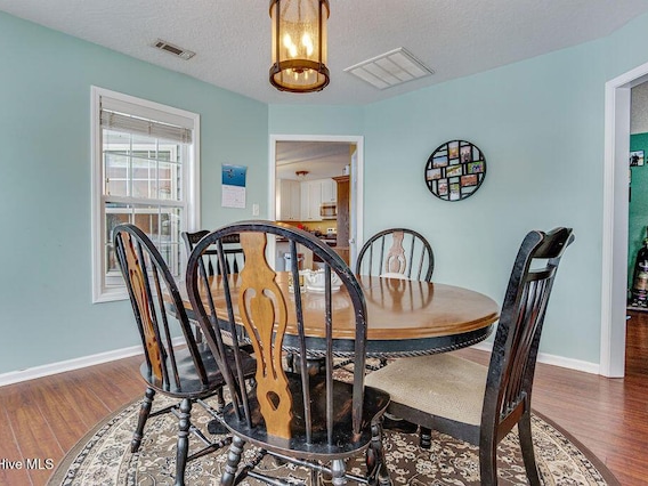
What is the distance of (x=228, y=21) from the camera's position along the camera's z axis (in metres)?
2.36

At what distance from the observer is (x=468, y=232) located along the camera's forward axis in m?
3.32

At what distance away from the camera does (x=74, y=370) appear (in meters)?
2.55

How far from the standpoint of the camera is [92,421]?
73.3 inches

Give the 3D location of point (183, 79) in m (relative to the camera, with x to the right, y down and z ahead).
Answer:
(-1.27, -1.47, 3.22)

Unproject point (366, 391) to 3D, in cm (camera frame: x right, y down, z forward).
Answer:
(14, 49, 120)

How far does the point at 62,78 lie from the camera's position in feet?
8.26

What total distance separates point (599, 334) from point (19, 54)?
14.5 ft

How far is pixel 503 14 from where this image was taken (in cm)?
235

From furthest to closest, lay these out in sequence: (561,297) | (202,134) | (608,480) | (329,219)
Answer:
(329,219)
(202,134)
(561,297)
(608,480)

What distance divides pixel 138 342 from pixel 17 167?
1533mm

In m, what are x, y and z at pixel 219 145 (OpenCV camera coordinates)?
(-1.03, -0.96, 3.53)

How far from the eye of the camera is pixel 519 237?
9.93 feet

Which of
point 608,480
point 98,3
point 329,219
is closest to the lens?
point 608,480

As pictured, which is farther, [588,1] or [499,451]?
[588,1]

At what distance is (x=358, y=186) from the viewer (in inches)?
158

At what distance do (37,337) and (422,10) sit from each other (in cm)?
332

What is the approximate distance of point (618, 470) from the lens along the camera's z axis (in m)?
1.57

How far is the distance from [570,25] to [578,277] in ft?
5.78

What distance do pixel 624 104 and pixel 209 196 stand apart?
335cm

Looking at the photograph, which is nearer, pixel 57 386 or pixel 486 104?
pixel 57 386

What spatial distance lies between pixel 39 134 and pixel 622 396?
4.14m
